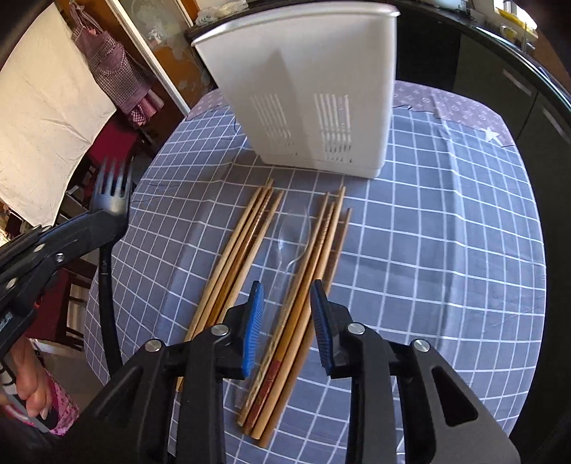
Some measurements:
Tell me the distance from the camera to the spot at [454, 121]. In millimeters, please.
=> The spot at [454, 121] sits about 204 mm away.
Tell me the distance from the camera to the spot at [146, 282]. In millimeters, please.
=> The spot at [146, 282] sits about 223 mm away.
Tell me the distance from the camera to the spot at [428, 308]. In millimeters, please.
=> The spot at [428, 308] sits about 141 mm away.
Tell me the distance from the camera to the spot at [438, 307]. In millimeters, please.
=> The spot at [438, 307] sits about 139 mm away.
Tell me the distance from the camera to the spot at [417, 135]. In millimeters, please.
=> The spot at [417, 135] sits about 208 mm away.
Tell me the distance from the camera to the spot at [394, 123]. In millimeters, please.
=> The spot at [394, 123] sits about 224 mm away.
